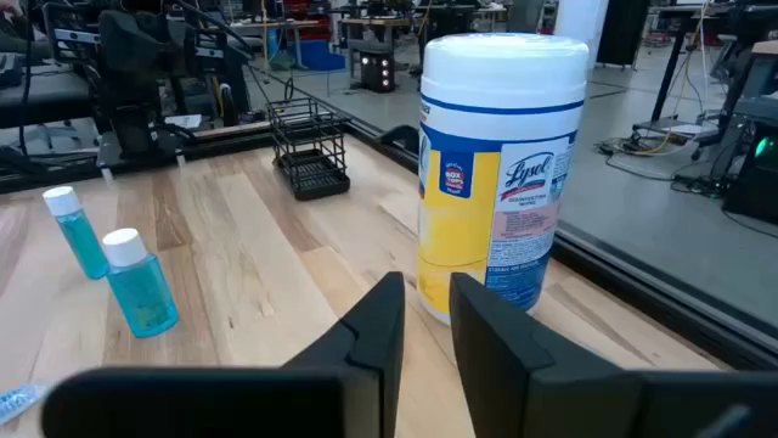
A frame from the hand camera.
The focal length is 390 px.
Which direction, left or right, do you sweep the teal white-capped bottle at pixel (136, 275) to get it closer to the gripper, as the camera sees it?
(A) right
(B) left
(A) right
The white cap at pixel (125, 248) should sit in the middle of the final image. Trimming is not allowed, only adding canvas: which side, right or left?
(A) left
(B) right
(A) left
